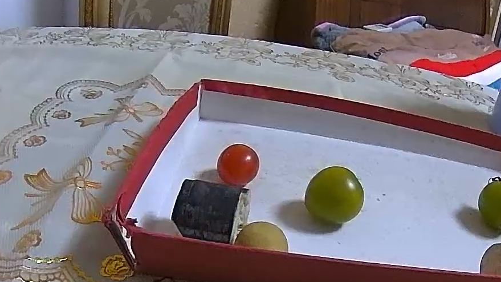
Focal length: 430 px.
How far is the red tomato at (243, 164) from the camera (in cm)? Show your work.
Physical span ≈ 2.7 cm
Edge pixels: (216, 164), (259, 164)
Apparent span = 259 − 216 = 43 px
Distance from the camera = focal length × physical span ÷ apparent span = 430 × 2.7 ÷ 43 = 27.0 cm
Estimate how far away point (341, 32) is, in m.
1.162
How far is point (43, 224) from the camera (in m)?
0.210
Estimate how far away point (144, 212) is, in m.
0.221
